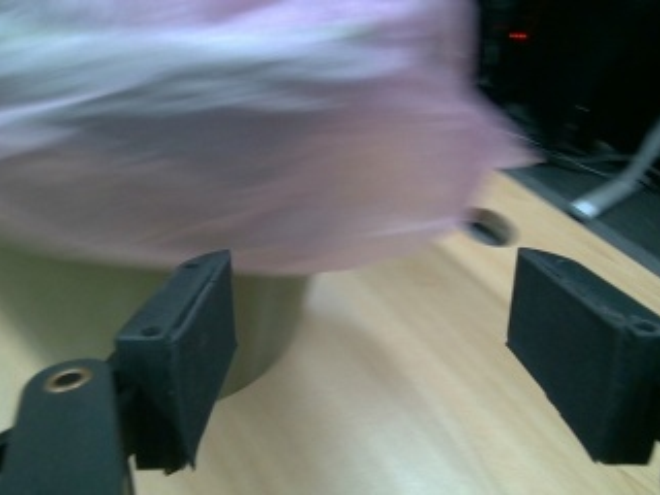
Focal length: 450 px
How far is the spot at (559,21) from me, looking through this camera? I need it in mm.
=> 1608
Where along the depth axis is the bin at pixel (273,318), counting from the camera? I need it in mm.
=> 225
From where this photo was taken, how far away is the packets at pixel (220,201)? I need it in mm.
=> not in view
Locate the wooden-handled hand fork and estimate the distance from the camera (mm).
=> can't see any wooden-handled hand fork
